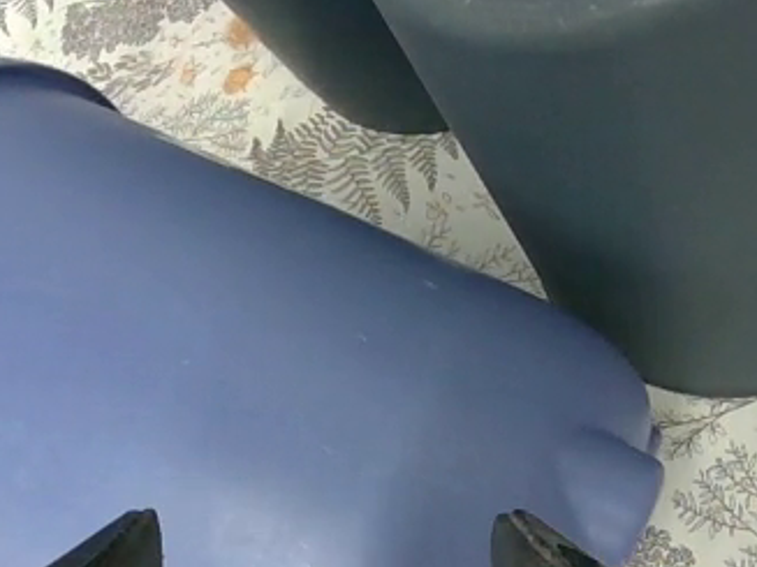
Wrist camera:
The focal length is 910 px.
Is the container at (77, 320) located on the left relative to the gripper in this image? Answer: Yes.
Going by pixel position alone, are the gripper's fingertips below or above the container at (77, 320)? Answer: Below.
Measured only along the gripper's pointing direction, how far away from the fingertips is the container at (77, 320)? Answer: 0.107 metres.
